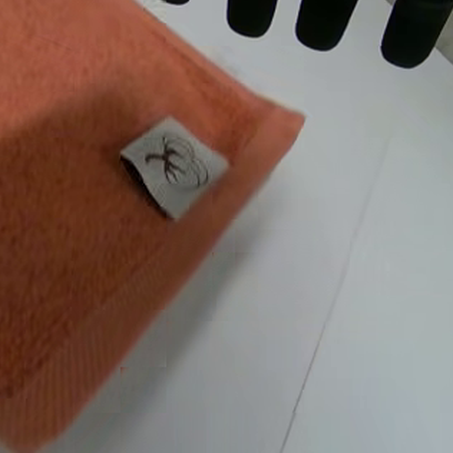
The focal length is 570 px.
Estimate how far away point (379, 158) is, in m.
0.365
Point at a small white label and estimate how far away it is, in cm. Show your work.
Location: (175, 165)
Edge pixels: (143, 134), (201, 192)
Span in the image = √((201 - 143)² + (192 - 134)²) = 82 px
True span ≈ 3.5 cm
Distance from the camera = focal length × true span / span in the image = 570 × 3.5 / 82 = 24.3 cm
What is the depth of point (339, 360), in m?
0.236
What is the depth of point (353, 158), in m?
0.344
